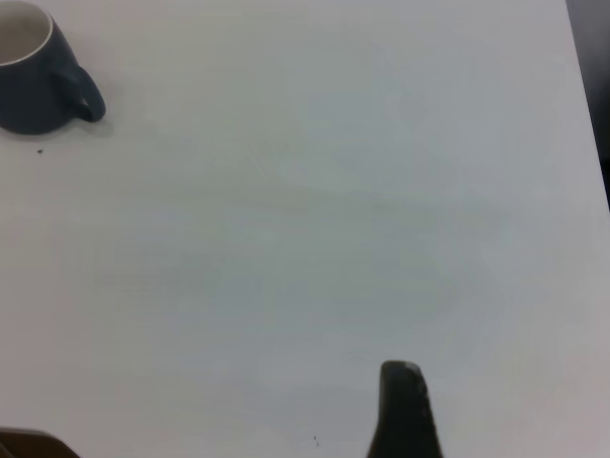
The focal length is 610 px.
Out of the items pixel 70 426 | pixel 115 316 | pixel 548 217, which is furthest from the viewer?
pixel 548 217

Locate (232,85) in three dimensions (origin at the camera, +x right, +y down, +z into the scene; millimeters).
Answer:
(-71, -141, 604)

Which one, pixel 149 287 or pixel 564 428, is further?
pixel 149 287

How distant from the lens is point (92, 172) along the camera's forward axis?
551 millimetres

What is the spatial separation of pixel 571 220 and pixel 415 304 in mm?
164

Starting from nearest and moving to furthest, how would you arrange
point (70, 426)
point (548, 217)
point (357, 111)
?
1. point (70, 426)
2. point (548, 217)
3. point (357, 111)

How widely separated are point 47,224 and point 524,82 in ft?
1.543

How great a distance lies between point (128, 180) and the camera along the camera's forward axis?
0.548 metres

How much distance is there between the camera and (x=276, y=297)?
498 mm

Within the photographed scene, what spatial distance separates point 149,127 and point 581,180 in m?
0.401

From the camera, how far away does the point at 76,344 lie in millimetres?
475

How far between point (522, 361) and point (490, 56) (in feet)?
1.053

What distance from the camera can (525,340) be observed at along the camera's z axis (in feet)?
1.591

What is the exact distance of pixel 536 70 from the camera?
62.7 centimetres

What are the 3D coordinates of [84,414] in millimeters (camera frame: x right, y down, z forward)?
(-161, 136, 449)

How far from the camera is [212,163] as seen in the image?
55.9cm

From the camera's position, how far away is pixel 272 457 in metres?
0.437

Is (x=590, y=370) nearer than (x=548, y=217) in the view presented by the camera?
Yes

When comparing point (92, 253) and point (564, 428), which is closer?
point (564, 428)

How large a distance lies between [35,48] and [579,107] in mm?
504

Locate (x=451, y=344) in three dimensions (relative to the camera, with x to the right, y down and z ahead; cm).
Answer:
(11.5, 9.1, 48.2)

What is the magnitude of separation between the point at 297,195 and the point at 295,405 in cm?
18.4

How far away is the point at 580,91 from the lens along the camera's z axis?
2.017 feet
